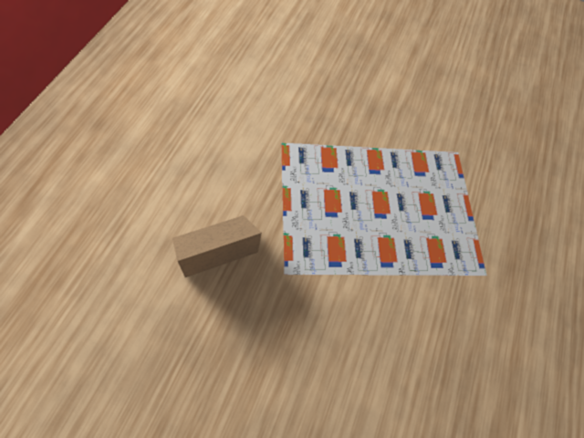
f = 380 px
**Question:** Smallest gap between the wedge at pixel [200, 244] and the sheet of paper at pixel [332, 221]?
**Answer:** around 1.4 inches

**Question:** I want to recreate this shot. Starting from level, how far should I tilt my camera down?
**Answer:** around 66°

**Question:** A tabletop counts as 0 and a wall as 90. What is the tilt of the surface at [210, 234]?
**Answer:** around 52°

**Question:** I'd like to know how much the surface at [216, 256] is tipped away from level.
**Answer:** around 90°

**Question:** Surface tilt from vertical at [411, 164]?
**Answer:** around 90°

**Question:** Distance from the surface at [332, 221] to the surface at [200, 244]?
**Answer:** around 7.7 inches

